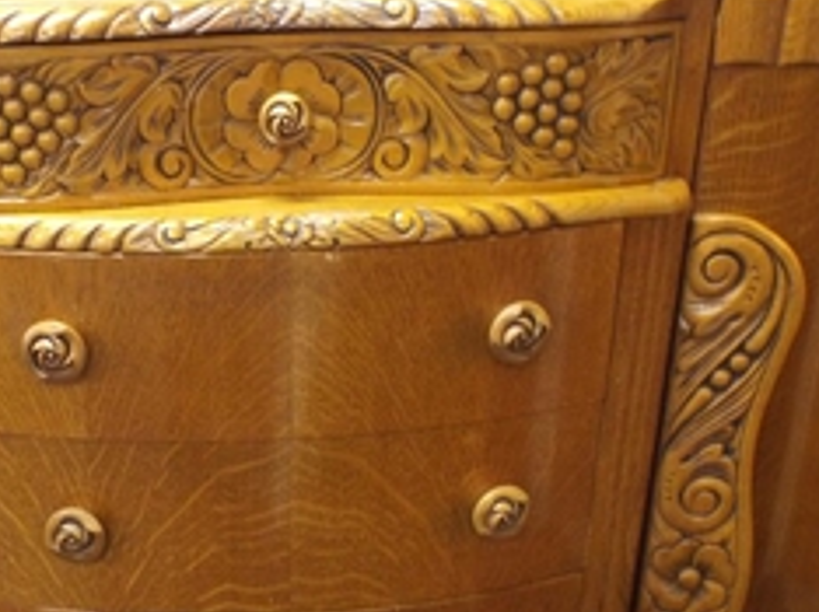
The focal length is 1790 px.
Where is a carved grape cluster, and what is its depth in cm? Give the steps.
Pixel: (22, 124)
Edge pixels: (15, 75), (29, 176)
Apparent span = √((29 − 15)² + (176 − 75)²) = 102 px
Physical span ≈ 7.3 cm
Depth = focal length × physical span / apparent span = 1790 × 7.3 / 102 = 128.1 cm
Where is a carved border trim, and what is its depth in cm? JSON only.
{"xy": [271, 222], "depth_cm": 128.4}
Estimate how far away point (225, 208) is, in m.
1.293
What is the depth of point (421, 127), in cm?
129.4
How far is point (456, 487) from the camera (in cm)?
139.3
